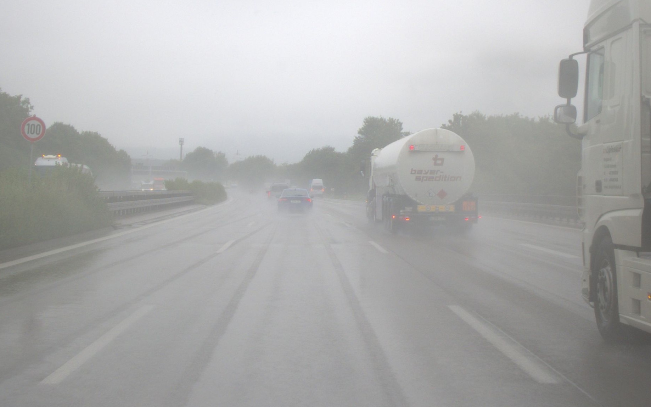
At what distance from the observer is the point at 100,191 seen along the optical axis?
40346 millimetres

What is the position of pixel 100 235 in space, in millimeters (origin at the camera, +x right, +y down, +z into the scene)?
(-6697, 959, 36082)

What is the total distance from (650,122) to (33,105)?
2785 centimetres

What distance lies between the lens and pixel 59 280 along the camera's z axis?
35964 millimetres

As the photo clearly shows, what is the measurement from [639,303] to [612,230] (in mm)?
1189

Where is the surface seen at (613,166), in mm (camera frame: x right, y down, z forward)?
(2798, -360, 11816)

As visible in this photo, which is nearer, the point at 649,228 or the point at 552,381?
the point at 552,381

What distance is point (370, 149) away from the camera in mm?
36025

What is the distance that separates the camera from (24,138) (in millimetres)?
35665

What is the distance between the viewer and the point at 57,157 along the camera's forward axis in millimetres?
35898

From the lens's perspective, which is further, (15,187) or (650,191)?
(15,187)

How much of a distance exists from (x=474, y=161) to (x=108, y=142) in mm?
10895

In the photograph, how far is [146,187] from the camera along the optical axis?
36.3 metres

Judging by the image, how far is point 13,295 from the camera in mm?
35555

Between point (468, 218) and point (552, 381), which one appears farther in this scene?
point (468, 218)

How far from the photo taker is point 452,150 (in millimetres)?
35809

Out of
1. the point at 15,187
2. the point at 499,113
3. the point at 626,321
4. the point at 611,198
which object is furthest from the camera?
the point at 499,113

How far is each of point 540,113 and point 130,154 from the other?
12.2m

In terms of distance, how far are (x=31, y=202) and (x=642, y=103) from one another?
2168cm

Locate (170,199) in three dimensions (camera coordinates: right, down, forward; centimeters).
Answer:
(-466, -13, 3645)

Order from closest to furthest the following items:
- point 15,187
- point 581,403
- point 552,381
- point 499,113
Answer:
point 581,403
point 552,381
point 15,187
point 499,113

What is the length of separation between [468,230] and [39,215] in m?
12.8

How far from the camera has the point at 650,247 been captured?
1027cm
